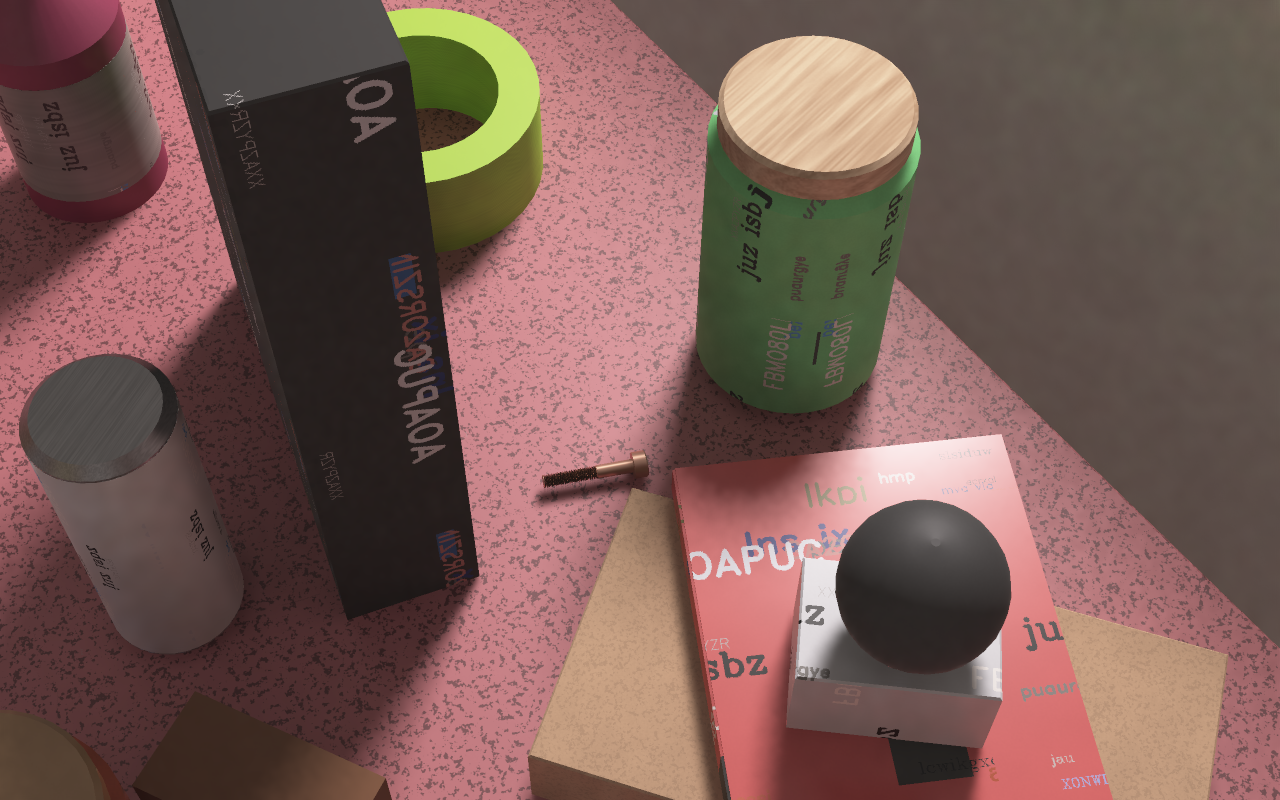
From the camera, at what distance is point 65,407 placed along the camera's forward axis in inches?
22.59

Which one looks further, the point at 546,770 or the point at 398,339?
the point at 546,770

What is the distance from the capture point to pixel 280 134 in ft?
1.515

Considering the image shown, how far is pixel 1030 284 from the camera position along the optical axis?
1.084m

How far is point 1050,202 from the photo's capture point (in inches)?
40.35

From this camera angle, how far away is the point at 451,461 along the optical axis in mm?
617

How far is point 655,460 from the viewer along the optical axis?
28.51 inches

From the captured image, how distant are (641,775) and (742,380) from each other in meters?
0.190

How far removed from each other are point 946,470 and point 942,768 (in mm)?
124

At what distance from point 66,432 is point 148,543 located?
5.4cm

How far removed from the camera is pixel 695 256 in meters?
0.790

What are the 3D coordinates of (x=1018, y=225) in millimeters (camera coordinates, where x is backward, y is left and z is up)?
(-1064, -237, 109)

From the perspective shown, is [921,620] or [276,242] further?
[921,620]

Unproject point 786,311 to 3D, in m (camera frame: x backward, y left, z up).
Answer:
(-0.675, -0.058, 0.035)

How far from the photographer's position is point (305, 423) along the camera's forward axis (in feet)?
1.859

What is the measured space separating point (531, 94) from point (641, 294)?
0.106 metres

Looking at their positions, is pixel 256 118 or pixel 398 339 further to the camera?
pixel 398 339
